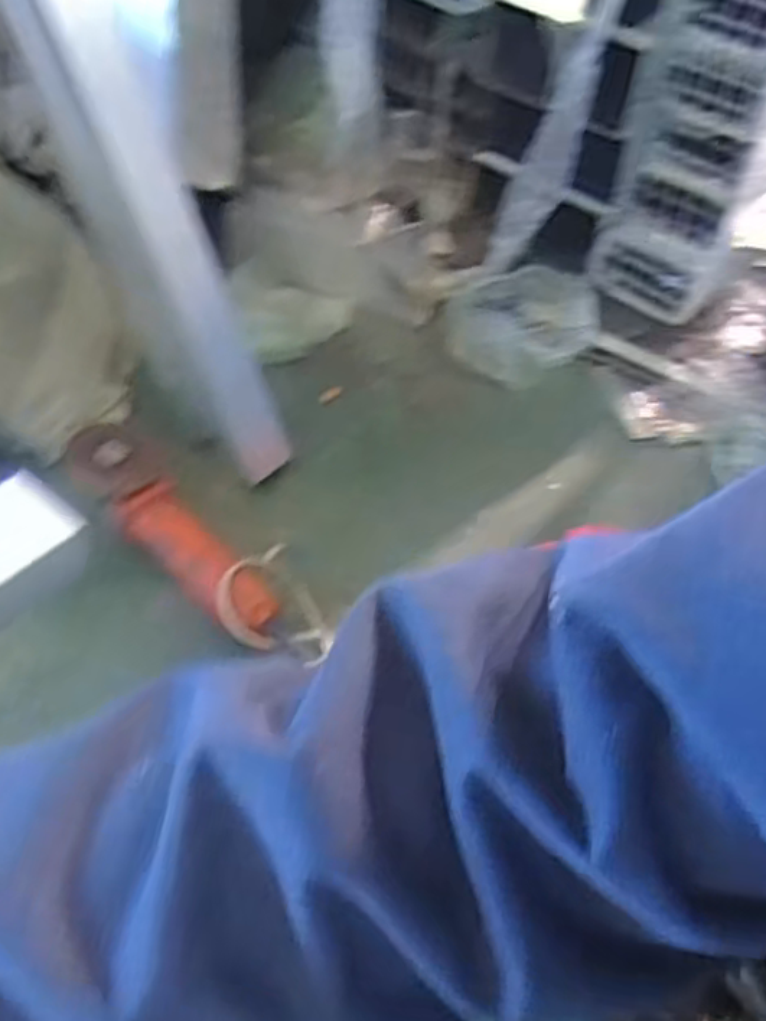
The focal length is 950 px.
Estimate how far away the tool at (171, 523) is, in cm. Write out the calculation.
Opposite edges: (80, 431), (269, 636)
Real size parallel to the image plane ~ 28.3 cm
Size in pixels = sqrt((269 - 80)**2 + (636 - 431)**2) = 279 px
Distance = focal length * real size / size in pixels = 950 * 28.3 / 279 = 96.4 cm
